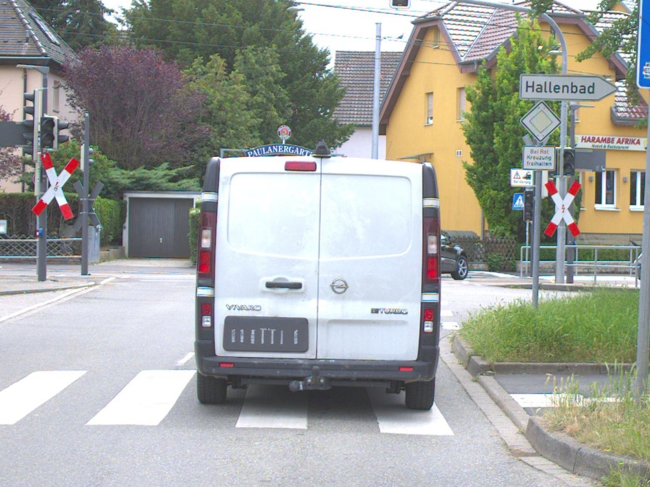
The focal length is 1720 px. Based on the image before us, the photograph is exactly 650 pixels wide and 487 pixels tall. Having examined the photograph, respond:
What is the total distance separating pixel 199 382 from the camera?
49.2 feet

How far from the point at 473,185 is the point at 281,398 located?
53.8 metres

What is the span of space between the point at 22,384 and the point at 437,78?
2228 inches

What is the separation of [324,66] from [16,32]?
15391mm

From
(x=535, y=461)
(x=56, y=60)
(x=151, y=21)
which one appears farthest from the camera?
(x=151, y=21)

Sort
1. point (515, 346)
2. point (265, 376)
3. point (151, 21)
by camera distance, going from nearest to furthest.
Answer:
point (265, 376) < point (515, 346) < point (151, 21)

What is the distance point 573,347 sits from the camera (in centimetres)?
1621

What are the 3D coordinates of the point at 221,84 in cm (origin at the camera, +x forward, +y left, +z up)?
(7147, 428, 655)

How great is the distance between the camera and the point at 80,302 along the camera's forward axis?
27431 mm

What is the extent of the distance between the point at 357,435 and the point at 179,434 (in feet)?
4.03

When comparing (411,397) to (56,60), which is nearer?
(411,397)

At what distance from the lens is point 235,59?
233 feet

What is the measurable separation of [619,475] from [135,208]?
52.7m

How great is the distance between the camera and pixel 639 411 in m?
11.3

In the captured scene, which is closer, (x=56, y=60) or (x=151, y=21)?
(x=56, y=60)

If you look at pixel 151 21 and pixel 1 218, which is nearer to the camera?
pixel 1 218

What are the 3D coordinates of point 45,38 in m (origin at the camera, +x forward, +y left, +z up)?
(67.36, 10.89, 7.96)

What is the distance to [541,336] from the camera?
53.3ft

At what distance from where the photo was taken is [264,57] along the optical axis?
73.5 metres

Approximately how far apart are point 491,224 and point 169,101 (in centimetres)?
1332

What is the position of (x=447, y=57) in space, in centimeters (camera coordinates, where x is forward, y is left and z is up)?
(6952, -497, 748)

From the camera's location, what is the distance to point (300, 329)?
483 inches

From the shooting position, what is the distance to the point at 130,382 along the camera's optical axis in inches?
592
